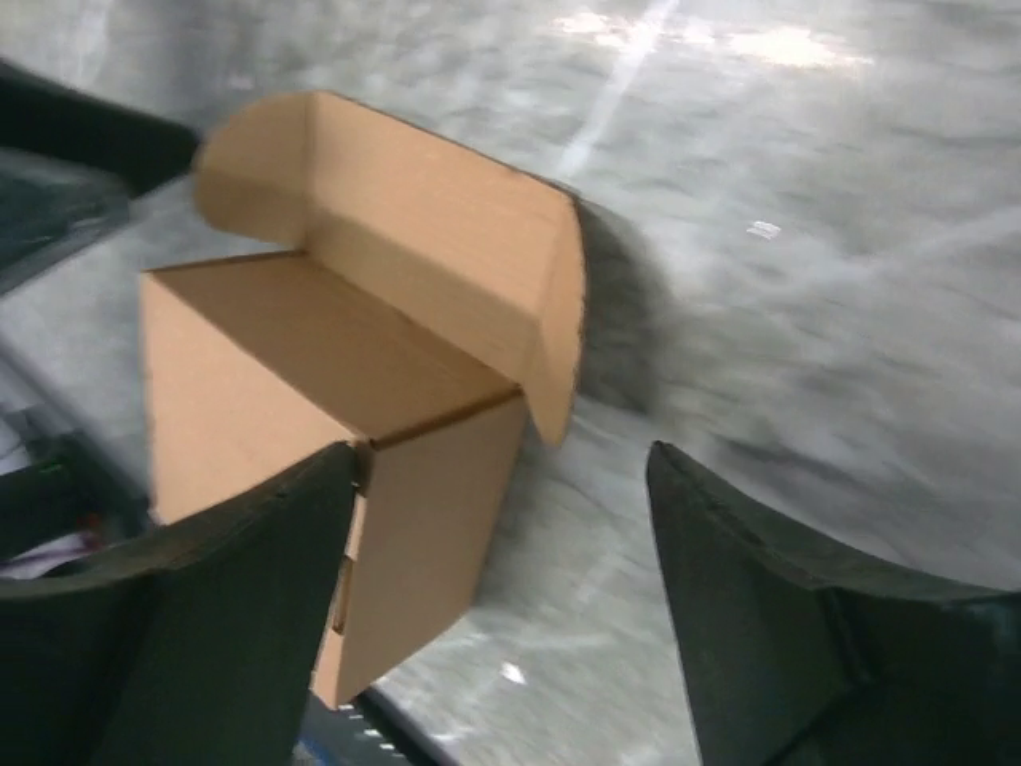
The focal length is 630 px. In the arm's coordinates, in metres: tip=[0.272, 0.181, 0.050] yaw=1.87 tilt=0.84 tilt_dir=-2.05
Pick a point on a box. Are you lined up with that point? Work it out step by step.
Box: at (409, 326)
Going straight down, the gripper lands at: (559, 426)
Gap right in the picture ≈ -0.064 m
Gap up in the picture ≈ 0.017 m
Picture right, in the arm's axes = (cos(yaw), sin(yaw)) = (cos(1.87), sin(1.87)) = (-0.295, 0.956)
Picture up, in the arm's axes = (-sin(yaw), cos(yaw)) = (-0.956, -0.295)
Move = gap right · picture right + gap up · picture up = -0.064 · (-0.295, 0.956) + 0.017 · (-0.956, -0.295) = (0.003, -0.066) m
New position = tip + move = (0.272, 0.181) + (0.003, -0.066) = (0.275, 0.115) m
Distance to move = √(0.003² + (-0.066)²) = 0.066 m
Lined up (within 0.02 m)? 0.066 ≥ 0.02, so no
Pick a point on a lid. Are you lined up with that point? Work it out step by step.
Lid: at (466, 243)
Going straight down, the gripper lands at: (559, 426)
Gap right in the picture ≈ -0.044 m
Gap up in the picture ≈ 0.044 m
Picture right, in the arm's axes = (cos(yaw), sin(yaw)) = (cos(1.87), sin(1.87)) = (-0.295, 0.956)
Picture up, in the arm's axes = (-sin(yaw), cos(yaw)) = (-0.956, -0.295)
Move = gap right · picture right + gap up · picture up = -0.044 · (-0.295, 0.956) + 0.044 · (-0.956, -0.295) = (-0.029, -0.055) m
New position = tip + move = (0.272, 0.181) + (-0.029, -0.055) = (0.243, 0.126) m
Distance to move = √((-0.029)² + (-0.055)²) = 0.062 m
Lined up (within 0.02 m)? 0.062 ≥ 0.02, so no
